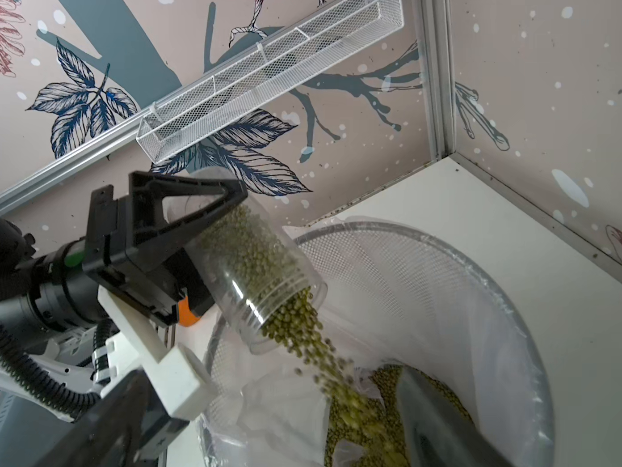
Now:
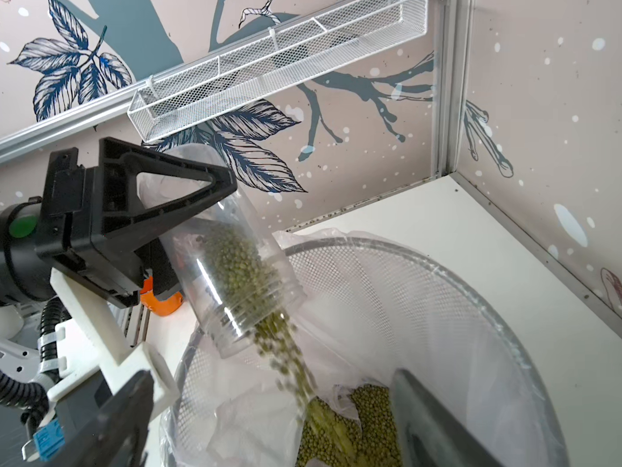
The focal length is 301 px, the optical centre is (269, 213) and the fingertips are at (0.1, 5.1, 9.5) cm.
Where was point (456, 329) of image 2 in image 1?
[452, 292]
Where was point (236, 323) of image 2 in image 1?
[257, 311]
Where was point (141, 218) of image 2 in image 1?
[166, 230]
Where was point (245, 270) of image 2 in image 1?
[260, 265]
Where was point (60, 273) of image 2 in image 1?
[105, 290]
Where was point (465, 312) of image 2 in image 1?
[457, 275]
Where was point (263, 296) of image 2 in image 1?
[279, 285]
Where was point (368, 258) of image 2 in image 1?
[366, 240]
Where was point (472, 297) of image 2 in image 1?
[459, 259]
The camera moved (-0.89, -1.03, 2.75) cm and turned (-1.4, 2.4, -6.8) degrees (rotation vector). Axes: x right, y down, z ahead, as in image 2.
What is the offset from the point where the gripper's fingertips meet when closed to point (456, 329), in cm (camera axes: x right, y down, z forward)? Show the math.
Same point in image 1: (452, 292)
Lens distortion: small
Corrected for the turn = (452, 292) rotated by (1.4, -2.4, 6.8) degrees = (424, 302)
Parallax in x = 424 - 456 = -32 px
Pixels from centre = 424 - 269 = 155 px
Depth = (focal length * move right - pixels from centre * move ahead) / parallax = (301 * (-0.89) - 155 * 2.75) / (-32) = (-267.89 - 426.25) / (-32) = -694.14 / (-32) = 21.7 cm
Right of the camera: about 13.5 cm
Down from the camera: about 7.8 cm
From the fingertips = (right, down, depth) - fingertips = (13.5, 7.8, 21.7) - (0.1, 5.1, 9.5) = (13.4, 2.7, 12.2) cm
Is that point where the fingertips would close? no
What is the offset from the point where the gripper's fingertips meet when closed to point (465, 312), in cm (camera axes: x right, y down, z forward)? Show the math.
Same point in image 1: (457, 275)
Lens distortion: small
Corrected for the turn = (457, 275) rotated by (1.4, -2.4, 6.8) degrees = (431, 286)
Parallax in x = 431 - 465 = -34 px
Pixels from centre = 431 - 269 = 162 px
Depth = (focal length * move right - pixels from centre * move ahead) / parallax = (301 * (-0.89) - 162 * 2.75) / (-34) = (-267.89 - 445.5) / (-34) = -713.39 / (-34) = 21.0 cm
Right of the camera: about 13.7 cm
Down from the camera: about 6.5 cm
From the fingertips = (right, down, depth) - fingertips = (13.7, 6.5, 21.0) - (0.1, 5.1, 9.5) = (13.6, 1.4, 11.5) cm
Is that point where the fingertips would close? no
